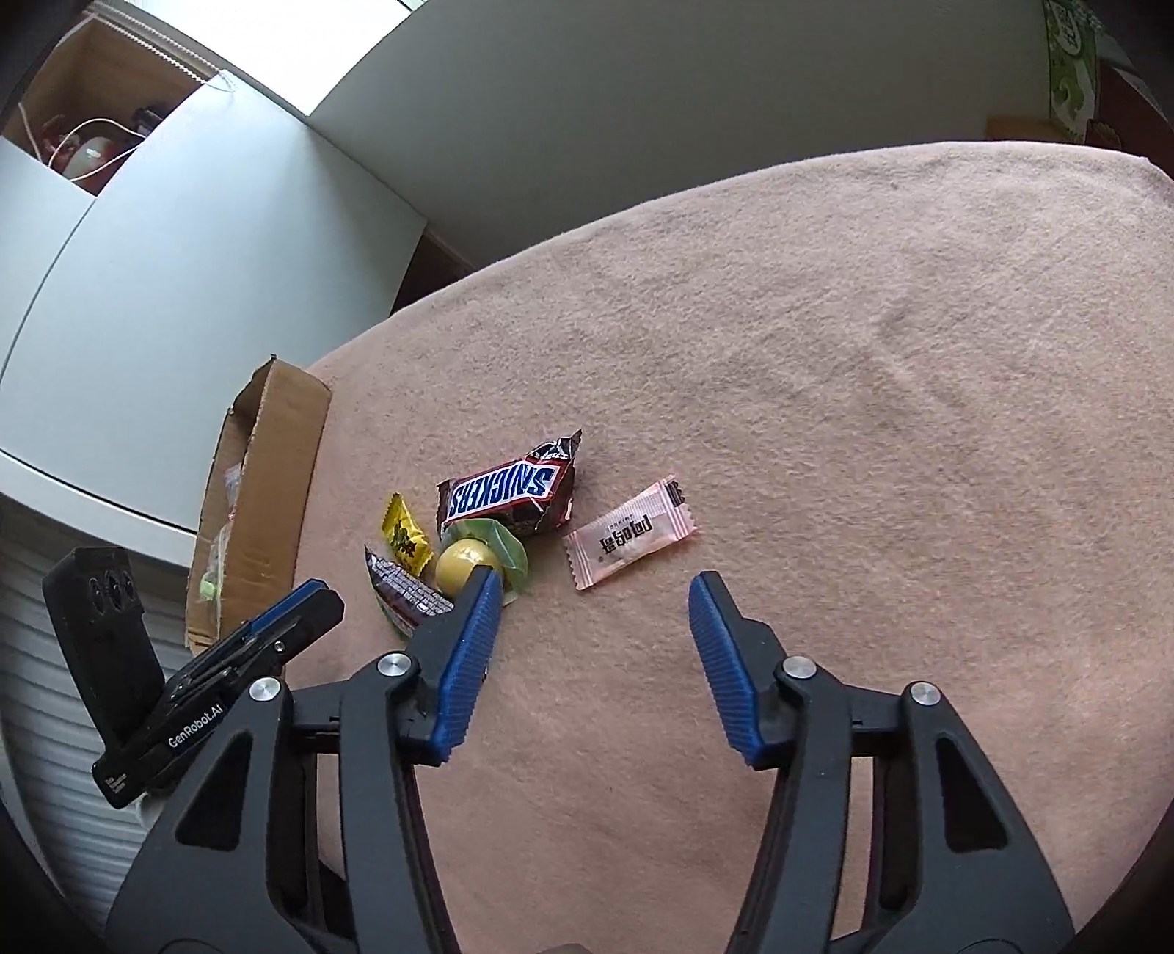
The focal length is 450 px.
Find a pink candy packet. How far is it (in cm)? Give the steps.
Location: (658, 518)
Edge pixels: (613, 510), (638, 558)
Size in pixels = sqrt((638 - 613)^2 + (558 - 510)^2) = 54 px
True size ≈ 1.9 cm
Depth = focal length * true size / size in pixels = 450 * 1.9 / 54 = 15.8 cm
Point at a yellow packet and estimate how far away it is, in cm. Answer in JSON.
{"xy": [405, 538], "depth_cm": 20.8}
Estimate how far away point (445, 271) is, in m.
0.795
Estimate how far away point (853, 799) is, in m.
0.086
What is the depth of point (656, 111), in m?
0.480
